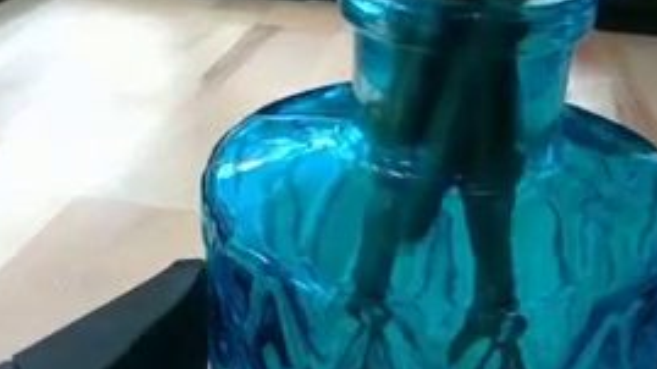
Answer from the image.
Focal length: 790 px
For this image, is the camera closer to the spot at (421,98) or not, when compared with the spot at (159,74)? Yes.
From where the camera is, is the spot at (389,343) the more distant one compared to the spot at (133,233)? No.
Depth of the spot at (164,20) minus depth of the blue vase near (450,321)? Reply in plain English. From the camera, the spot at (164,20) is more distant than the blue vase near (450,321) by 319 millimeters.
What distance is the spot at (191,328) from the camera at? Reply in plain English. The range from the camera to the spot at (191,328) is 97 millimeters.
How far from the blue vase near (450,321) is the spot at (159,74)? Reply in plain English. The spot at (159,74) and the blue vase near (450,321) sit about 277 millimeters from each other.
